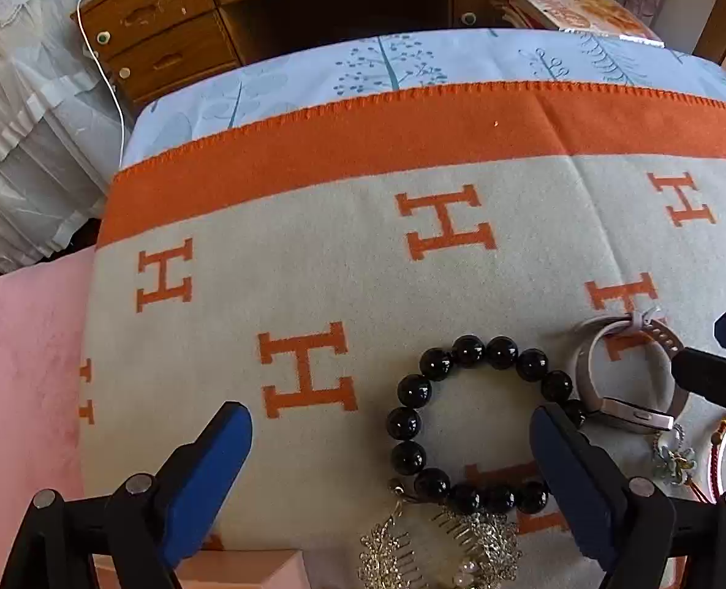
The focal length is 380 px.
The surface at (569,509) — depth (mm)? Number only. 74
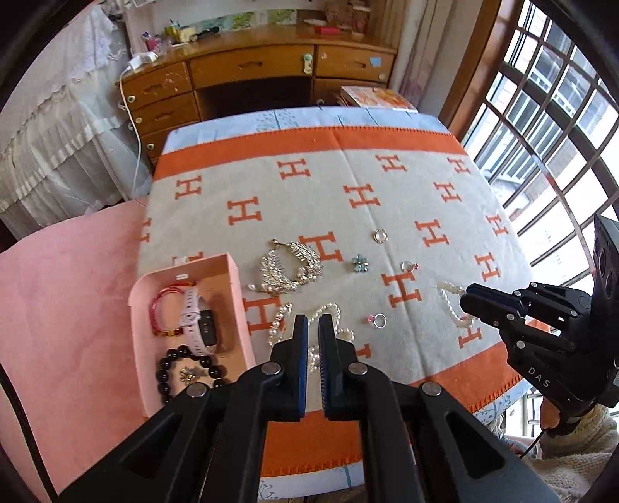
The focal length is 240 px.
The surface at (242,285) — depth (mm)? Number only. 277
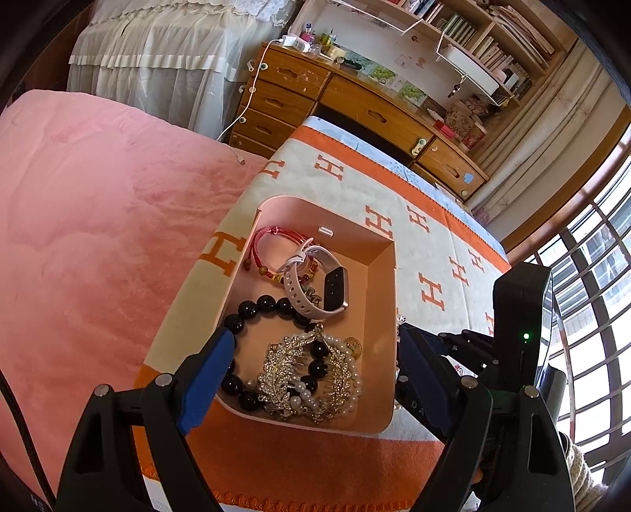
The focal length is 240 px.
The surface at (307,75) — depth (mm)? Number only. 760
